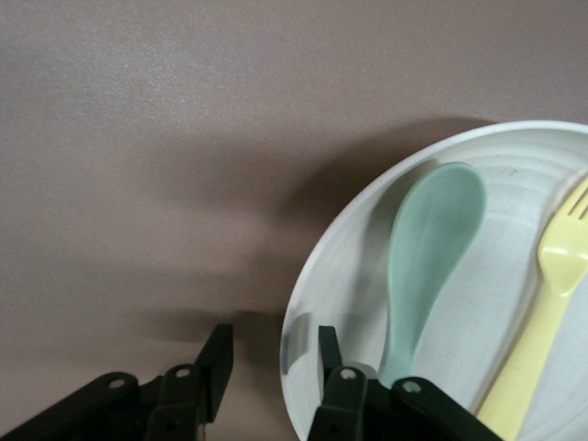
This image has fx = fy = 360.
Can you tell how far the fork at (551, 302) is from the camera? 17.5 centimetres
Depth estimate for the point at (137, 56), please. 13.8 centimetres
What's the distance from my viewpoint to the point at (234, 140)? 15.0 centimetres
Say the depth of the spoon at (432, 247). 15.6 centimetres
Estimate the distance from the camera to the point at (292, 365). 15.9 centimetres
Judge whether the point at (500, 398) lies more than 50 centimetres away from the camera. Nope
What's the camera's distance to the point at (157, 97)? 14.3 centimetres
Tell me how far into the scene the point at (443, 25) sits, measured from the camera. 14.7 centimetres
